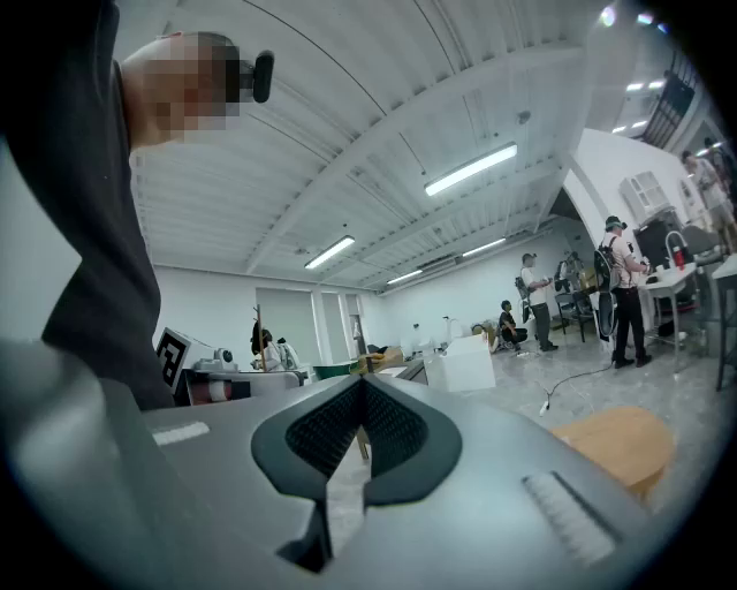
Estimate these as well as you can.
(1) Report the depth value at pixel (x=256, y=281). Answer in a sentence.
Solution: That's 11.2 ft.
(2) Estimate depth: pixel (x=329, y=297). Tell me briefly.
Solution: About 16.6 ft from the camera.
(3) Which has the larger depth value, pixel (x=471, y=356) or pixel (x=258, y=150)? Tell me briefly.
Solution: Probably pixel (x=471, y=356).
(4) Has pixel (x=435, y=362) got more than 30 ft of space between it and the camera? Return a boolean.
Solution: False
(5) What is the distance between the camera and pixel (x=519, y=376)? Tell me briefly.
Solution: Around 6.0 ft.
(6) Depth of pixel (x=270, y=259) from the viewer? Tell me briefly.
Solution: Somewhere near 10.3 ft.
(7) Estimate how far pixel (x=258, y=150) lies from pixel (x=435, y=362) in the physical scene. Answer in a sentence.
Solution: That's roughly 16.7 ft.
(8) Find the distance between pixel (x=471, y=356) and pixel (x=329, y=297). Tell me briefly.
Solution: Looks like 12.9 ft.
